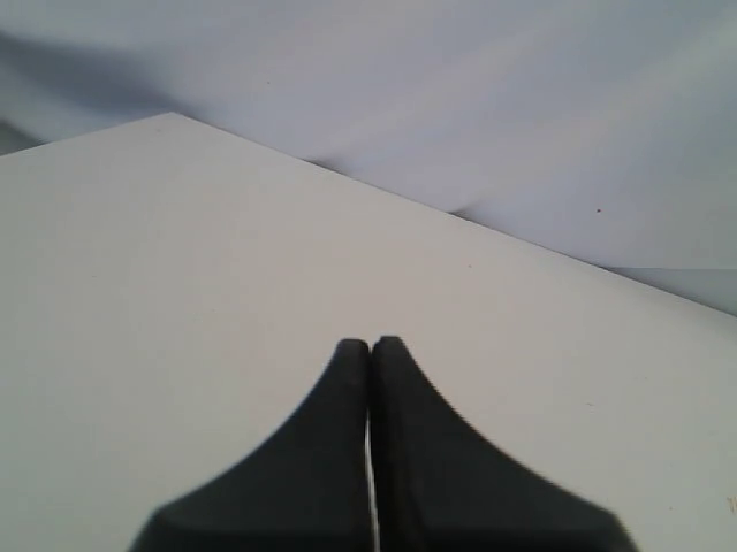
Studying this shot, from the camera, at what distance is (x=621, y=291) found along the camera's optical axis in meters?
0.649

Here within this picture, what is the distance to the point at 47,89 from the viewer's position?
82.9 cm

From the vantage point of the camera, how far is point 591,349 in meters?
0.522

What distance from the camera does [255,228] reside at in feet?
1.849

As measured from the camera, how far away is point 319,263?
534 mm

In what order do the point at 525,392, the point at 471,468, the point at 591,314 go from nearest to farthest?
the point at 471,468
the point at 525,392
the point at 591,314

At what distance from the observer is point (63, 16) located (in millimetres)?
767

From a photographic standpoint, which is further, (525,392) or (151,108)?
(151,108)

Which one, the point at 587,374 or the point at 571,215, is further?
the point at 571,215

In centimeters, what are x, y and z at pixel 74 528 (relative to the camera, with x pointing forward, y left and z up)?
(27.1, 13.8, -13.2)

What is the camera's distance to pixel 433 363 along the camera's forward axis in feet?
1.454

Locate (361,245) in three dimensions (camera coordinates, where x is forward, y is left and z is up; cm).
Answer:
(58.7, 0.5, 0.5)

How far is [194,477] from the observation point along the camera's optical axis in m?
0.308

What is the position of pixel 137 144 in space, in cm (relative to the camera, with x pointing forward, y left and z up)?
(67.9, 27.2, 12.6)

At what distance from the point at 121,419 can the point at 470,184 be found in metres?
0.492

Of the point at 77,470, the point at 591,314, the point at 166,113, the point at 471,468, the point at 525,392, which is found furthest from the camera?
the point at 166,113

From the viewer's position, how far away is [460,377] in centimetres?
43.7

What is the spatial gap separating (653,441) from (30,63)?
2.939ft

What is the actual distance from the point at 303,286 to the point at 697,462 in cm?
33.1

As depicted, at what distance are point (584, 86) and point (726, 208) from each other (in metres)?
0.205

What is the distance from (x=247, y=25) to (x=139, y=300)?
0.409m

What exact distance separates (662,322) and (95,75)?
78.5 centimetres

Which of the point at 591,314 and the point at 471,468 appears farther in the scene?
the point at 591,314
